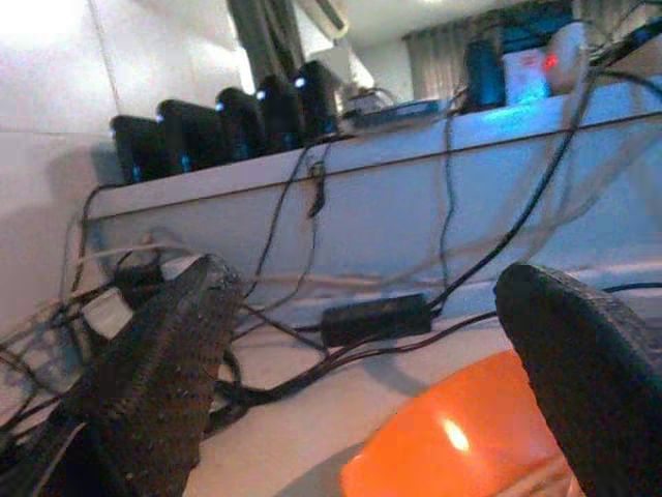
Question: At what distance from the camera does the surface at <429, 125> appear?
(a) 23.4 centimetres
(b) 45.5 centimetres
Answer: b

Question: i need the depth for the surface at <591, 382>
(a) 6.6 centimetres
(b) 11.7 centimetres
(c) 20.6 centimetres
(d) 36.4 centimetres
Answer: a

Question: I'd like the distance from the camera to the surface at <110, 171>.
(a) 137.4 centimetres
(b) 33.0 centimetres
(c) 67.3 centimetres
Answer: c

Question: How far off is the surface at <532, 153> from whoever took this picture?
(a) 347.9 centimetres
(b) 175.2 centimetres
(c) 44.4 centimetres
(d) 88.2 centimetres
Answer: c

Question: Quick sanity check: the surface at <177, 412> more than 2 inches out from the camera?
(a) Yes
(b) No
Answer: a

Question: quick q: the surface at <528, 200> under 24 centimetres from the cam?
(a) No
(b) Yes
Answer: a

